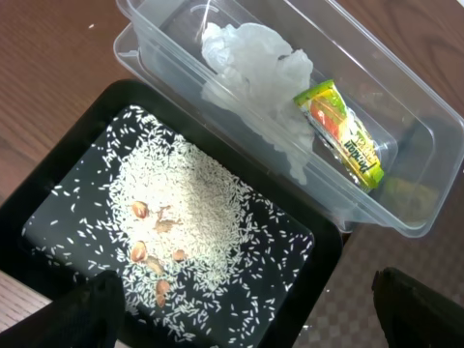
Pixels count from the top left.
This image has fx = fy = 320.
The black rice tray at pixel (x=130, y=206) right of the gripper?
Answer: No
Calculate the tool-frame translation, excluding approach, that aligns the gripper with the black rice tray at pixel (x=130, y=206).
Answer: Shift 11.1 cm left and 8.7 cm down.
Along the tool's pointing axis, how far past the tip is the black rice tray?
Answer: Looks like 18.5 cm.
